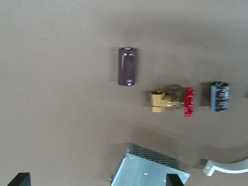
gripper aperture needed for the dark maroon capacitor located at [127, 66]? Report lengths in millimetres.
around 32 millimetres
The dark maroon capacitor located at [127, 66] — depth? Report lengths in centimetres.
around 37.9 centimetres
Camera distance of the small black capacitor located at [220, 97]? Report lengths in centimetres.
around 38.6 centimetres
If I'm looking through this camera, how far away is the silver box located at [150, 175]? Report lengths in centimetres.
around 44.1 centimetres
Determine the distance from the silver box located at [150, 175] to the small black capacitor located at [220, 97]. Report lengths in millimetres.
around 194 millimetres
